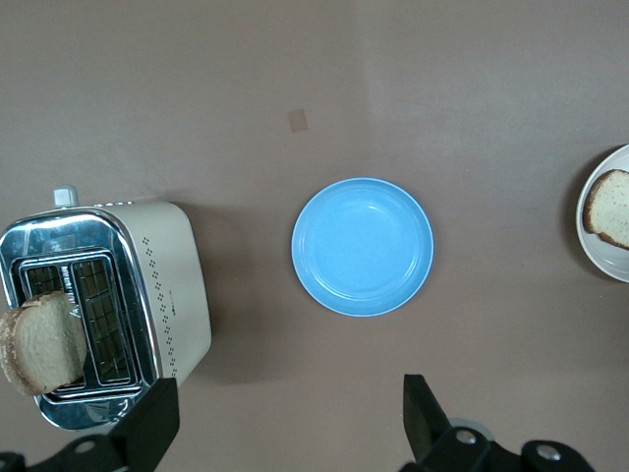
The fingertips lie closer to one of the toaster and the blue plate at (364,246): the toaster.
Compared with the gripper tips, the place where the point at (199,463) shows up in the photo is lower.
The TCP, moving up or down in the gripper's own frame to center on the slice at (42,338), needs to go 5.9 centimeters down.
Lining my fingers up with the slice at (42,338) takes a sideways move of 27.5 centimeters to the left.
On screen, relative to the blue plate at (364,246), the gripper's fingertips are lower.
